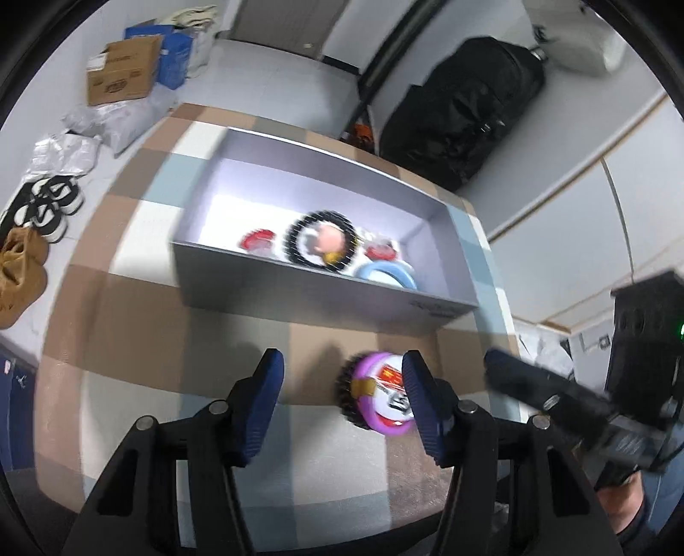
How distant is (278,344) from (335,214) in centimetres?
9.9

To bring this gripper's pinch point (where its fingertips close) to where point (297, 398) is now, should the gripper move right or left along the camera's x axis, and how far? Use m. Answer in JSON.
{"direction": "left", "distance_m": 0.025}

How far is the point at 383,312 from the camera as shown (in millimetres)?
157

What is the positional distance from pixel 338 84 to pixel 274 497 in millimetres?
2100

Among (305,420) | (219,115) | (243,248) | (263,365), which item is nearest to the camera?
(263,365)

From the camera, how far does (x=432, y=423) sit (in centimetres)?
7.2

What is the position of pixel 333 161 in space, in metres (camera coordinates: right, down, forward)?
(-0.005, -0.089, 0.164)

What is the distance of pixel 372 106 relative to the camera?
46.39 inches

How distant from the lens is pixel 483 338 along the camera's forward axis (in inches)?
9.60

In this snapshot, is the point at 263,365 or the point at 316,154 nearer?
the point at 263,365

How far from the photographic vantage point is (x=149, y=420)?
6.0cm

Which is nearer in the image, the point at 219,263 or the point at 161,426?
the point at 161,426

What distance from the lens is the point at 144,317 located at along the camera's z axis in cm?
12.1

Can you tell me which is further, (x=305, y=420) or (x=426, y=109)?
(x=426, y=109)

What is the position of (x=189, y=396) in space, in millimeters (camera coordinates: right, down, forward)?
(-82, 56, 117)

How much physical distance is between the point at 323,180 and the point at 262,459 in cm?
18.5

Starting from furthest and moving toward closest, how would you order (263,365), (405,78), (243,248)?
(405,78)
(243,248)
(263,365)

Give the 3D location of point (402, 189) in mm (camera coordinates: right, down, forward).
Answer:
(47, -78, 188)

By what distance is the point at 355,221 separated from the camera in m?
0.22

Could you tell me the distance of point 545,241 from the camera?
454 mm

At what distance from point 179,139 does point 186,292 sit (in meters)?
0.17

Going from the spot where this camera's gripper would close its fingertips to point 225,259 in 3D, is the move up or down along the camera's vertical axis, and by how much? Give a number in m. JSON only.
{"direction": "up", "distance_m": 0.048}

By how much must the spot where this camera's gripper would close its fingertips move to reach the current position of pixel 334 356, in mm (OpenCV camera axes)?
(-4, 7, 36)

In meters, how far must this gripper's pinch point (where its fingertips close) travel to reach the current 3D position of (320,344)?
0.04

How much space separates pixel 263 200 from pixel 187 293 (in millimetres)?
99

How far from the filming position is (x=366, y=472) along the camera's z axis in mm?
138

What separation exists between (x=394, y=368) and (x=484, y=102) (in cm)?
47.1
